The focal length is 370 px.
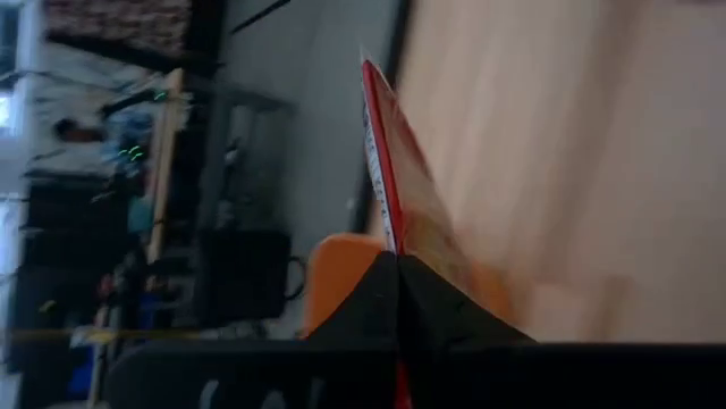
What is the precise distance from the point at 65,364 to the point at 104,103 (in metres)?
1.92

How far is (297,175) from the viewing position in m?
2.52

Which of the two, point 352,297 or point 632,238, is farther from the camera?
point 632,238

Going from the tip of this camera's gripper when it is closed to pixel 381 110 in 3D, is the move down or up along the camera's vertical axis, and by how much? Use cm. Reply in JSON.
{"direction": "up", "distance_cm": 5.3}

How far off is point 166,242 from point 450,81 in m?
2.56

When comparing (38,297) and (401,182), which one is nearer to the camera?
(401,182)

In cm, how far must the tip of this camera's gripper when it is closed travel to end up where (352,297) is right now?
3.7

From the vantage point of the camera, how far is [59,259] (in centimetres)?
248.0

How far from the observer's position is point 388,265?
0.308 ft

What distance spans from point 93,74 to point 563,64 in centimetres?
341.2

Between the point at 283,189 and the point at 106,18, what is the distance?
1901 mm

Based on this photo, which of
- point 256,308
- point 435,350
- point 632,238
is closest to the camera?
point 435,350

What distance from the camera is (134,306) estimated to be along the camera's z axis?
2.41m

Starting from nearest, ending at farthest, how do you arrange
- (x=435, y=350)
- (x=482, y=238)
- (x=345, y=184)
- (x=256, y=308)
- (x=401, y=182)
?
1. (x=435, y=350)
2. (x=401, y=182)
3. (x=482, y=238)
4. (x=345, y=184)
5. (x=256, y=308)

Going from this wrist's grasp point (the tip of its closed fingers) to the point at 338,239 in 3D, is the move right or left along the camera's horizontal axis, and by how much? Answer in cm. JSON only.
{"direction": "left", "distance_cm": 3.8}

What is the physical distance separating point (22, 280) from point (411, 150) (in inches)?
128.63

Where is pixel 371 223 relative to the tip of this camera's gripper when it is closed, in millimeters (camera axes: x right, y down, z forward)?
(-2, 2, 408)

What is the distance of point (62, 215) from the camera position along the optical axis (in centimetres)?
251.7

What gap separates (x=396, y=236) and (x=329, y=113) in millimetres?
2254

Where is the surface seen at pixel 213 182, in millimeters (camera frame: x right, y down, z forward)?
(-1088, -186, 2619)

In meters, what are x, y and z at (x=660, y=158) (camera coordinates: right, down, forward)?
(0.211, -0.036, 0.260)

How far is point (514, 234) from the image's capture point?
346 millimetres

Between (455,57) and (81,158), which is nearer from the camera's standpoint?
(455,57)

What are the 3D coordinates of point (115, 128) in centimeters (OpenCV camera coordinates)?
(-184.8, -58.5, 267.9)

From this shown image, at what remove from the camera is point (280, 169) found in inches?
108.32

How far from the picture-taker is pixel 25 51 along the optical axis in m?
2.54

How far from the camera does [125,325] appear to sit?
2.38 metres
